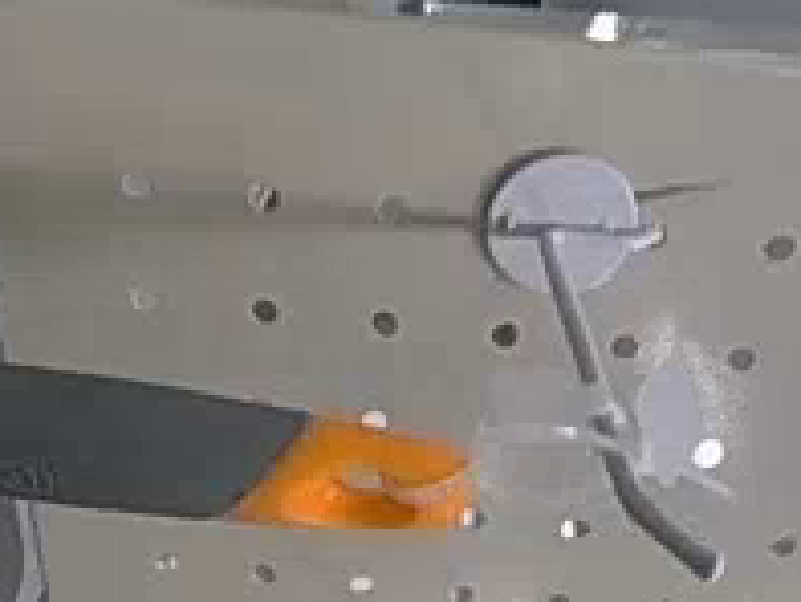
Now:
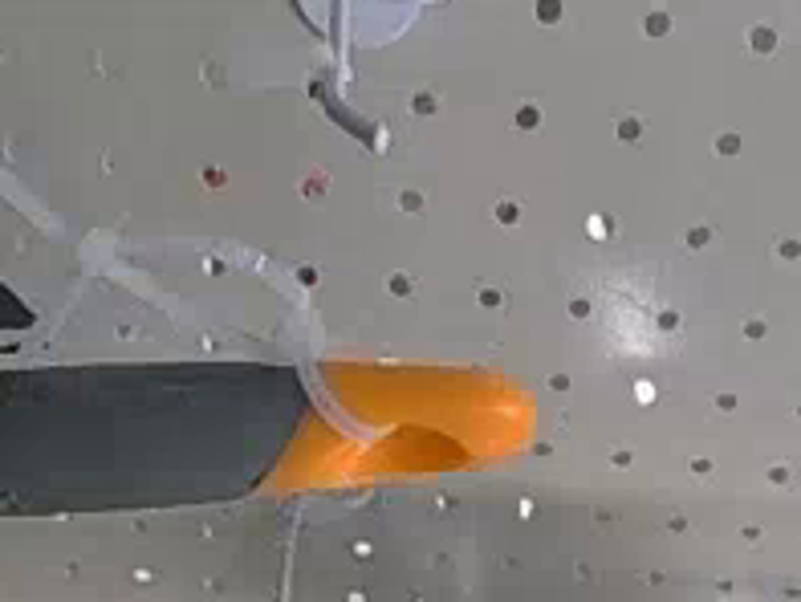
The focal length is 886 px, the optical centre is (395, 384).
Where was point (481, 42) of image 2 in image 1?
[697, 284]
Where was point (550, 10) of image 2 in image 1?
[781, 250]
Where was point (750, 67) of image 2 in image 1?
out of view
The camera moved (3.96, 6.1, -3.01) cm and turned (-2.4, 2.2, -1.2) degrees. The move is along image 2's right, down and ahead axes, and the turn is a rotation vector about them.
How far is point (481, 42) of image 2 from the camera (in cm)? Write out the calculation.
Same point in image 1: (697, 284)
Lens distortion: small
Without the rotation = (697, 284) rotated by (2.4, -2.2, 1.2) degrees = (663, 254)
Disparity in y = 254 - 42 = 212 px
Pixels from centre = 254 - 384 = -130 px
Depth = (focal length · move down - pixels from centre · move ahead) / disparity = (886 · 6.1 - (-130) · (-3.01)) / 212 = (5404.6 - 391.3) / 212 = 5013.3 / 212 = 23.6 cm
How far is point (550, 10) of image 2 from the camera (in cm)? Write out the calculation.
Same point in image 1: (781, 250)
Lens distortion: small
Without the rotation = (781, 250) rotated by (2.4, -2.2, 1.2) degrees = (747, 222)
Disparity in y = 222 - 10 = 212 px
Pixels from centre = 222 - 384 = -162 px
Depth = (focal length · move down - pixels from centre · move ahead) / disparity = (886 · 6.1 - (-162) · (-3.01)) / 212 = (5404.6 - 487.62) / 212 = 4916.98 / 212 = 23.2 cm
